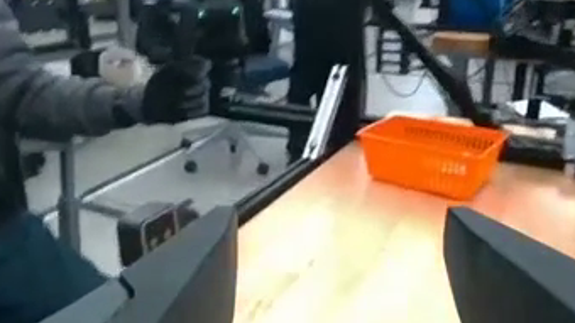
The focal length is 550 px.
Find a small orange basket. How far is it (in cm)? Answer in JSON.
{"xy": [432, 156], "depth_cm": 61.8}
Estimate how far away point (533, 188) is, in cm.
65.1
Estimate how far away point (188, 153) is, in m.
3.094
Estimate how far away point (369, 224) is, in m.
0.562
